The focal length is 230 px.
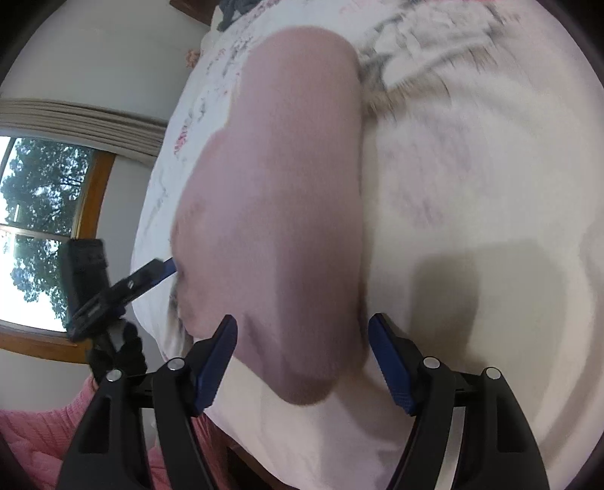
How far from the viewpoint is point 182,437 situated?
0.04 metres

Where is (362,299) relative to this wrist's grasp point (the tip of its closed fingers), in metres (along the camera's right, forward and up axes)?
(0.038, 0.017, 0.009)

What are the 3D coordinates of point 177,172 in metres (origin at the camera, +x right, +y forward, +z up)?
(-0.347, 0.549, 0.238)

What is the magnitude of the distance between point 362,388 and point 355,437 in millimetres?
46

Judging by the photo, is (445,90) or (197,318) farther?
(197,318)

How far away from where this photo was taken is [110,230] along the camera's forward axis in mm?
1061

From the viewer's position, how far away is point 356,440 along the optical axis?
13.0 centimetres

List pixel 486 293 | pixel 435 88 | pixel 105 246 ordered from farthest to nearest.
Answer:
pixel 105 246, pixel 435 88, pixel 486 293

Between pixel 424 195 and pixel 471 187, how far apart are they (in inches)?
1.19

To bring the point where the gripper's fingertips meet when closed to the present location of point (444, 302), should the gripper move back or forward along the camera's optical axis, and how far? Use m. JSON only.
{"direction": "back", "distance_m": 0.021}

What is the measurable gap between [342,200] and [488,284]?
0.10m

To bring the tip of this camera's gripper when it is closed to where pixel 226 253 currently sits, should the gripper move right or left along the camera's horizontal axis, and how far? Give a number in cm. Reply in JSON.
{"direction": "left", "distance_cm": 5.7}

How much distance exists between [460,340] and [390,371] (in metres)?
0.05

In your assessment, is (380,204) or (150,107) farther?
(150,107)

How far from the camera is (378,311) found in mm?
136

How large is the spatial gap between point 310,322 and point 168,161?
83.0cm

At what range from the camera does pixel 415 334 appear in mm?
117

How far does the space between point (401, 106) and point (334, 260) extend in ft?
0.42

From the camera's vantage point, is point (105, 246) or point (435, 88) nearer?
point (435, 88)

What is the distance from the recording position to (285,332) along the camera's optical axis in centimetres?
13.2

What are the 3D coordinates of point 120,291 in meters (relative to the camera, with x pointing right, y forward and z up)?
(-0.191, 0.187, -0.036)

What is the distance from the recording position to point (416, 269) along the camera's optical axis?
12.2 centimetres

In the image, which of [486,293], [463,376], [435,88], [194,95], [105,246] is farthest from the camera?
[105,246]

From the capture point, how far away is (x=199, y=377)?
7.1 cm

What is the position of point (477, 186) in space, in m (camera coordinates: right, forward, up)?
(0.099, 0.100, 0.040)

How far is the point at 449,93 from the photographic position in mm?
105

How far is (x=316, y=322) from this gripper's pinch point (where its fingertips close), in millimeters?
7
